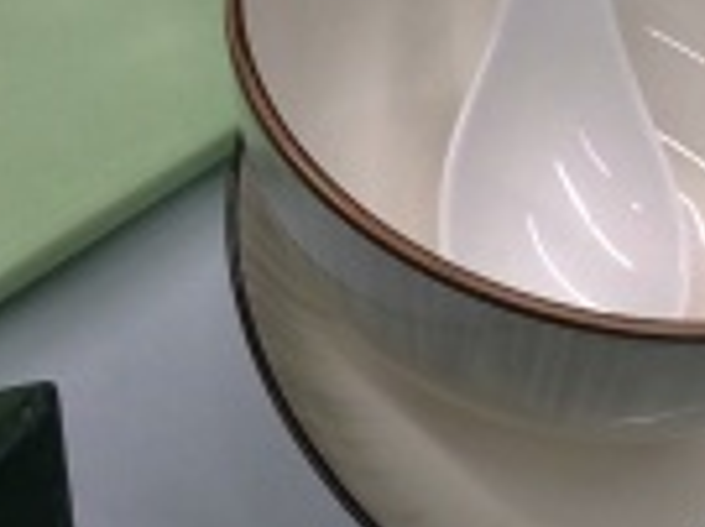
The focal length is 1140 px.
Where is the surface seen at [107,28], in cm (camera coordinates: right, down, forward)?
(-5.0, -4.9, 25.2)

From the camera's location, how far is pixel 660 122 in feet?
0.72

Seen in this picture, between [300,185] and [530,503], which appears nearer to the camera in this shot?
[300,185]

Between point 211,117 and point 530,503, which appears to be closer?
point 530,503

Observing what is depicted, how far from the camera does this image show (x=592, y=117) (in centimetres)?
19.4

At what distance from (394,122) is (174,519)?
0.08 metres

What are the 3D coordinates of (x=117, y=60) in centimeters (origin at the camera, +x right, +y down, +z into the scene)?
(-4.7, -4.1, 24.7)

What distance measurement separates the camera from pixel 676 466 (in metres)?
0.19

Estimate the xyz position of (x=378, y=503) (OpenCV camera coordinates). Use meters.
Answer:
(0.004, 0.036, 0.167)

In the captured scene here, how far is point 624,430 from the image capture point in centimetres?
15.2

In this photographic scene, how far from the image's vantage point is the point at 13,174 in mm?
225

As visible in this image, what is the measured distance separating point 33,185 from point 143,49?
0.139ft

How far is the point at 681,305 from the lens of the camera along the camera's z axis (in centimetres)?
18.6

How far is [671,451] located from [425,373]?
0.06 metres

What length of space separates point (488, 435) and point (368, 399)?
0.02 meters

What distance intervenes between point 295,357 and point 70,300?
5.4cm

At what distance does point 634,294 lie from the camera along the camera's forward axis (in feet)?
0.61

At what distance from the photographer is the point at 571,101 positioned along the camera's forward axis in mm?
194

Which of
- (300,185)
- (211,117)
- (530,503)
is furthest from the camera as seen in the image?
(211,117)

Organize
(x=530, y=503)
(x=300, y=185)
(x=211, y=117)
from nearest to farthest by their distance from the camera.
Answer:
(x=300, y=185) < (x=530, y=503) < (x=211, y=117)

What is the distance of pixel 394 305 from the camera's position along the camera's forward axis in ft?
0.47

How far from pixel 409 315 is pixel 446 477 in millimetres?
52

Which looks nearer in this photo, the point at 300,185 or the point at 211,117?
the point at 300,185
